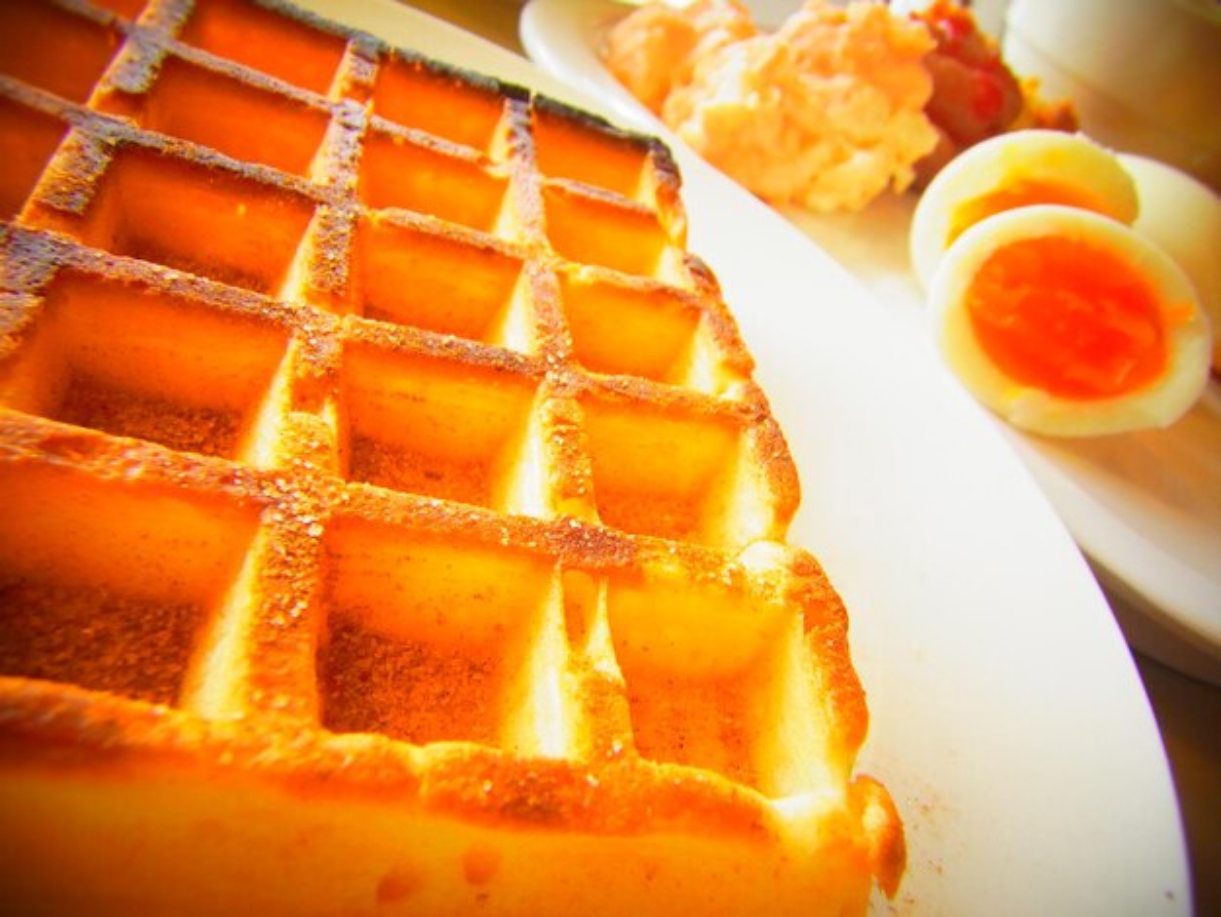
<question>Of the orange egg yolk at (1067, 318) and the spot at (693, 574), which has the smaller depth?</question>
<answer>The spot at (693, 574).</answer>
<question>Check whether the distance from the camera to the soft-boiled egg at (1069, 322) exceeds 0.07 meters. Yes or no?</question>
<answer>Yes.</answer>
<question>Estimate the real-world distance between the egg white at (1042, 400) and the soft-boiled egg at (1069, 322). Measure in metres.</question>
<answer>0.014 meters.</answer>
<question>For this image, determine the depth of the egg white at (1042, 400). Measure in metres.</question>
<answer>0.160 meters.</answer>
